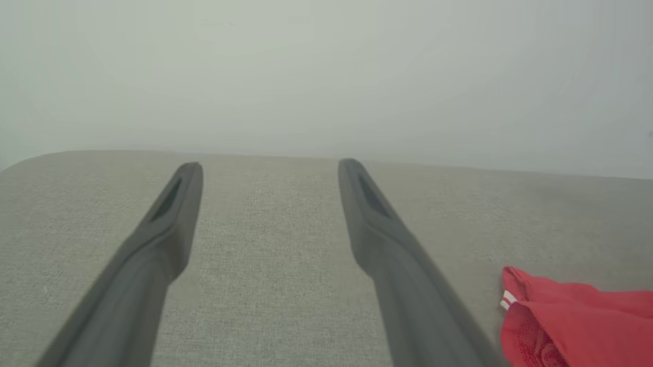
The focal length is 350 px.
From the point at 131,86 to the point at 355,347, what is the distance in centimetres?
58.8

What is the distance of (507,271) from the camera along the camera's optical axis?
33.0cm

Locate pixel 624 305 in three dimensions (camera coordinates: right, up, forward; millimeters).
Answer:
(248, -101, 316)

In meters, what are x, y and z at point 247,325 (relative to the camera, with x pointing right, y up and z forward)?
(-0.059, -0.104, 0.259)

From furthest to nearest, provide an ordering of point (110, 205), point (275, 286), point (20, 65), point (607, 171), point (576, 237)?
1. point (607, 171)
2. point (20, 65)
3. point (576, 237)
4. point (110, 205)
5. point (275, 286)

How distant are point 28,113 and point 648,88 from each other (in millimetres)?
1215

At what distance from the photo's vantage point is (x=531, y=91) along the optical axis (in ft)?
2.197

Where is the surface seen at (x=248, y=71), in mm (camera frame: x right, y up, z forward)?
(-141, 204, 598)

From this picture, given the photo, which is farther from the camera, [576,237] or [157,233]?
[576,237]

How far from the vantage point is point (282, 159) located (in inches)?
19.32

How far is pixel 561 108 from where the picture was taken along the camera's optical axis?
694 millimetres

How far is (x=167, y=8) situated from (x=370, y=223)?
606mm

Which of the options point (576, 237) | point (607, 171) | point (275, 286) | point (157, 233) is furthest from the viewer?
point (607, 171)

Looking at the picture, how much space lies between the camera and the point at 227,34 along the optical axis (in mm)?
559

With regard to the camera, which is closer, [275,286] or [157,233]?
[157,233]

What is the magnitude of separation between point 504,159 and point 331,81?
1.303 feet

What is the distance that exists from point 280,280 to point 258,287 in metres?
0.019

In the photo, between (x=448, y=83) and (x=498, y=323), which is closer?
(x=498, y=323)

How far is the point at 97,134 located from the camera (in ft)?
2.094

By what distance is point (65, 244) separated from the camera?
0.299m

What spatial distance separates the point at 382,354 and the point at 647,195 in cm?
48.1

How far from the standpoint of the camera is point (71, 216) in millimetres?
334

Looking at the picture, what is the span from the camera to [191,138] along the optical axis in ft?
2.158
